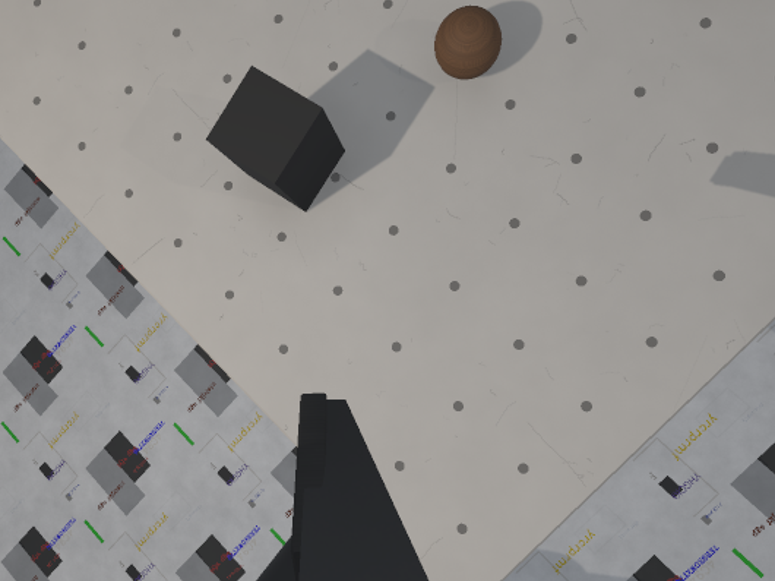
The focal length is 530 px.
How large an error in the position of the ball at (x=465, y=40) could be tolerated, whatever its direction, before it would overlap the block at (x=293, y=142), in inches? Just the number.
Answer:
3
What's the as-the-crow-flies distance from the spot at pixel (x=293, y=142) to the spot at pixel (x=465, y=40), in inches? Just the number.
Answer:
5
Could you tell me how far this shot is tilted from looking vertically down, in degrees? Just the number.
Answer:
8
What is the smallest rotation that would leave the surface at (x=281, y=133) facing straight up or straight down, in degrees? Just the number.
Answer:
0
